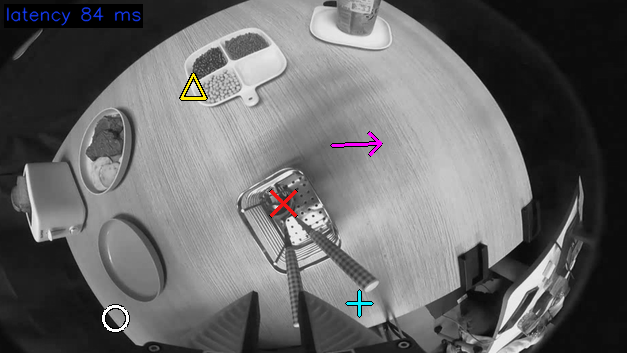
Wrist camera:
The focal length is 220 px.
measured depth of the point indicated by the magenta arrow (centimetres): 29
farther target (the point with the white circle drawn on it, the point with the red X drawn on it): point with the white circle drawn on it
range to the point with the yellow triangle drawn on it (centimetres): 30
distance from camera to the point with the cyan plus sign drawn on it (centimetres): 28
